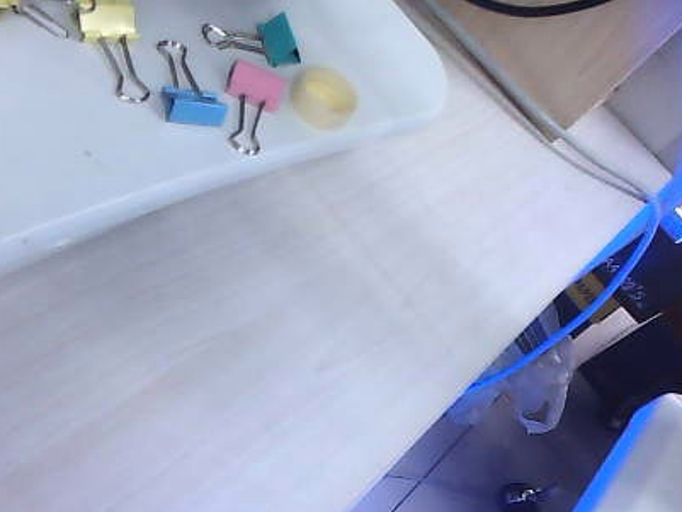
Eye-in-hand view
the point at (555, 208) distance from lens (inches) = 22.3
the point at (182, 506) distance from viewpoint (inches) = 12.1
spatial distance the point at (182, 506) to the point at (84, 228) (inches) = 4.6
